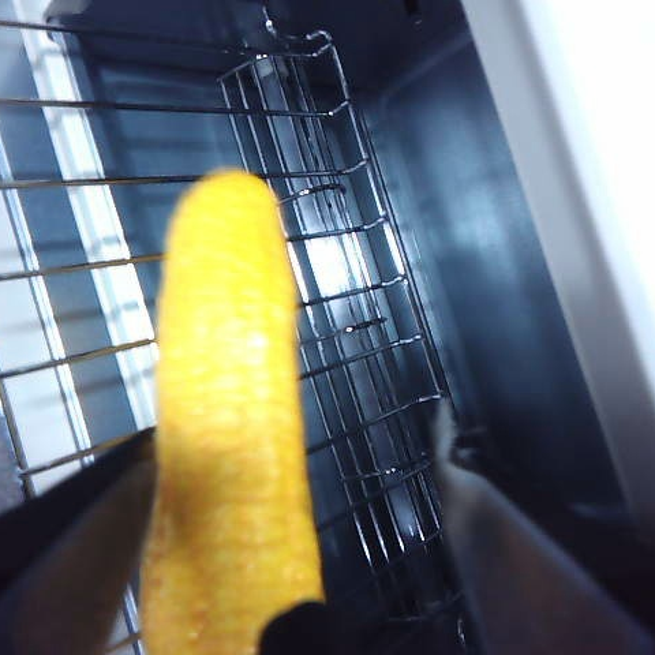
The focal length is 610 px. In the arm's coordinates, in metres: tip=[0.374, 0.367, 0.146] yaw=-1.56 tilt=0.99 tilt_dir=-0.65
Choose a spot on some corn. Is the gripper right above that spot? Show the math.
Corn: pixel (231, 551)
Spot straight below the gripper: (59, 482)
Offset right in the picture ≈ -0.027 m (measured parallel to the ground, though from here the point appears right of the landing spot)
Offset up in the picture ≈ -0.022 m
Picture right, in the arm's axes = (cos(yaw), sin(yaw)) = (cos(-1.56), sin(-1.56)) = (0.011, -1.000)
Picture up, in the arm's axes = (-sin(yaw), cos(yaw)) = (1.000, 0.011)
Move = offset right × picture right + offset up × picture up = -0.027 × (0.011, -1.000) + (-0.022) × (1.000, 0.011) = (-0.022, 0.027) m
New position = tip + move = (0.374, 0.367) + (-0.022, 0.027) = (0.352, 0.394) m
Distance to move = √((-0.022)² + 0.027²) = 0.035 m
Lined up (within 0.02 m)? 0.035 ≥ 0.02, so no
